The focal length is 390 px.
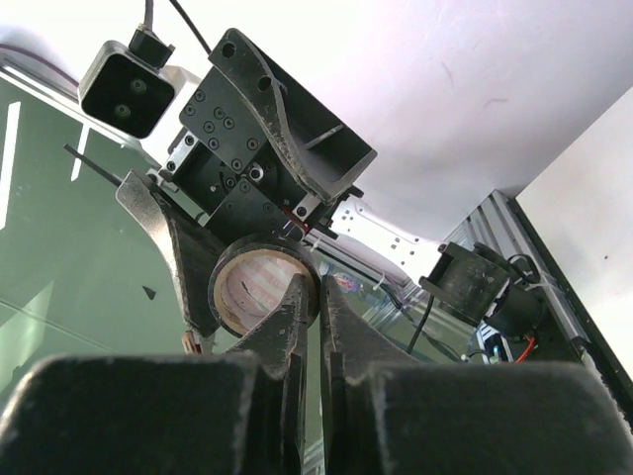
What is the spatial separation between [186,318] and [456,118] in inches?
25.20

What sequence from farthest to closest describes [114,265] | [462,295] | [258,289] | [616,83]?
[114,265] > [616,83] > [462,295] > [258,289]

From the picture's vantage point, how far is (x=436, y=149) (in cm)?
70.5

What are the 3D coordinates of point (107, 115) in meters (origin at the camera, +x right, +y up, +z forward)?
(-0.127, 0.073, 0.229)

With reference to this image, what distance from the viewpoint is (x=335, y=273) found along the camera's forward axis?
34.34 inches

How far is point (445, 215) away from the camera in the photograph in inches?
30.58

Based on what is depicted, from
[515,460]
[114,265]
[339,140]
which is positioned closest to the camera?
[515,460]

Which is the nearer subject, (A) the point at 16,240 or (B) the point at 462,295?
(B) the point at 462,295

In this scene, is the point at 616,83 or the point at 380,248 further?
the point at 616,83

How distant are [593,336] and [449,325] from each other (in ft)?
1.008

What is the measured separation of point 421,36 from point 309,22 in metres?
0.182

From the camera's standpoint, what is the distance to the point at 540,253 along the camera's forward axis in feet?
1.790

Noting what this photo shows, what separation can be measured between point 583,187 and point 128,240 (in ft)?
3.587

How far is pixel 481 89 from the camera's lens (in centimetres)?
63.8

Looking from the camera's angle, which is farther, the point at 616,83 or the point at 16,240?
the point at 16,240

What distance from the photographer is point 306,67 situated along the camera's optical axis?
0.661 m

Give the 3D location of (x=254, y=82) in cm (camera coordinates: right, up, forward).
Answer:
(-3.2, 7.5, 18.7)

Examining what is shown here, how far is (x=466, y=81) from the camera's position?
0.635 m

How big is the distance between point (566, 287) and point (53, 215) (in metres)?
1.241

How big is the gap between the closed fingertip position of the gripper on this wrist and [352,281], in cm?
73.6

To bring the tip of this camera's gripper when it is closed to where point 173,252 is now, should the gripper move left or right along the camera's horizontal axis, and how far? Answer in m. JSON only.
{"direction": "left", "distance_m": 0.067}

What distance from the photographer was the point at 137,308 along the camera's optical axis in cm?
125.0

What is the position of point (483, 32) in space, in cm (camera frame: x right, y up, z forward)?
(25.3, 31.8, 59.3)

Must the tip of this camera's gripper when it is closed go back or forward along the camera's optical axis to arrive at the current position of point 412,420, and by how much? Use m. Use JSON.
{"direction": "back", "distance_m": 0.114}

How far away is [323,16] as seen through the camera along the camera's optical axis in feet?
2.013

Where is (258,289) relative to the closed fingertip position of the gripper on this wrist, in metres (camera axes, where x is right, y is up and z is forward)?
(-0.021, -0.003, -0.001)

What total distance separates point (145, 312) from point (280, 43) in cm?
97.4
